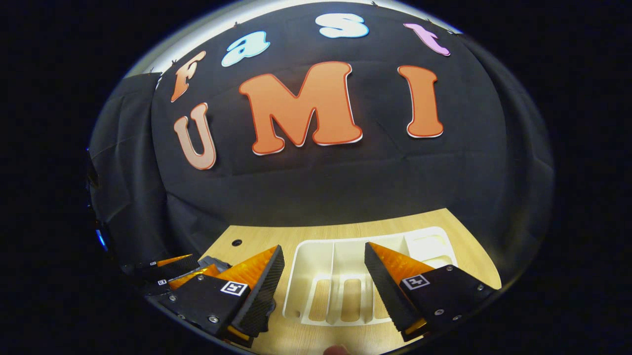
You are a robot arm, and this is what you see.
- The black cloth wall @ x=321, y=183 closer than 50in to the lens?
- yes
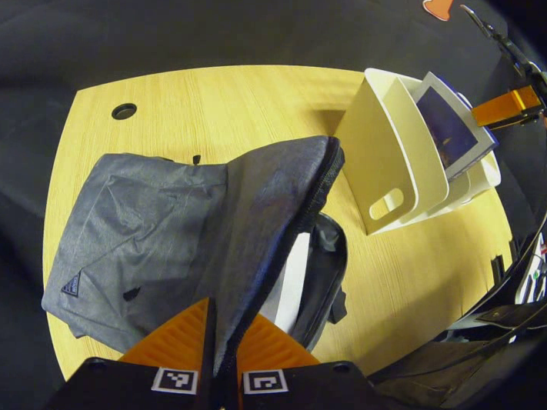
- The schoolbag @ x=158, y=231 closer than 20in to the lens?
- yes
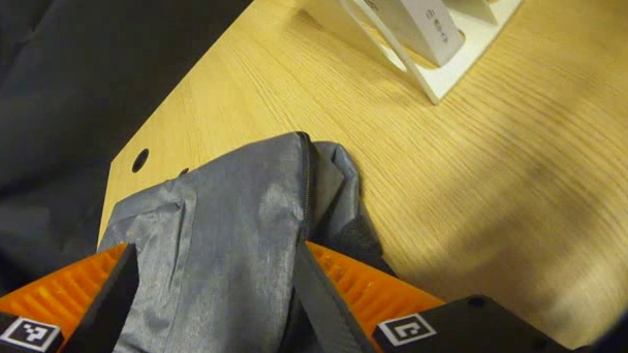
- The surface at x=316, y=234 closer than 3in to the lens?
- no
